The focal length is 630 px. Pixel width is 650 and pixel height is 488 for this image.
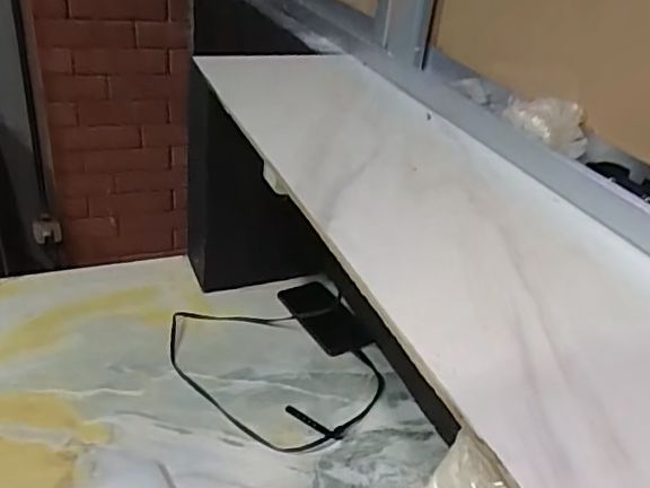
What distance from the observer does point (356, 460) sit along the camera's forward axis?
0.70 meters

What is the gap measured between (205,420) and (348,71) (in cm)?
52.2

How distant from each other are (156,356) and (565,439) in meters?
0.58

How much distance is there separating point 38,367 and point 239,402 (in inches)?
9.74

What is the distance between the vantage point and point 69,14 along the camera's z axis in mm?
1484

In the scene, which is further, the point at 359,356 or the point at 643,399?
the point at 359,356

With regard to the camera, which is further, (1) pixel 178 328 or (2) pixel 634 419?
(1) pixel 178 328

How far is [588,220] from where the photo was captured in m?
0.55

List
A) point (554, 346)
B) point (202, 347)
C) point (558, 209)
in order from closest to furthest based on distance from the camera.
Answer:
point (554, 346)
point (558, 209)
point (202, 347)

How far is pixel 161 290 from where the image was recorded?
93.5cm

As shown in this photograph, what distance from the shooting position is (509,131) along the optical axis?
2.116ft

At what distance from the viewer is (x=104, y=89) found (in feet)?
5.28

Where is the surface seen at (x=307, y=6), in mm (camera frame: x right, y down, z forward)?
(-31, -419, 1109)

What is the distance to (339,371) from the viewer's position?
0.82 metres

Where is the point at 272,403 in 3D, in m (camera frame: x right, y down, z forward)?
(-0.063, 0.191, 0.753)

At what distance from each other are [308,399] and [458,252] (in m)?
0.35

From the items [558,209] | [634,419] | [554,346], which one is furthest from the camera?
[558,209]

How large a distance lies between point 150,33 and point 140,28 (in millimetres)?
25

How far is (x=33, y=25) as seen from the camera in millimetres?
1475

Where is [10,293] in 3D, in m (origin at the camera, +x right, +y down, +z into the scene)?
(-0.445, 0.070, 0.891)

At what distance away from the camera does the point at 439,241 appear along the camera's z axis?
51.6 cm

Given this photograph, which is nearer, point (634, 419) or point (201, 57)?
point (634, 419)

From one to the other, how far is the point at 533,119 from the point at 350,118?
0.777ft
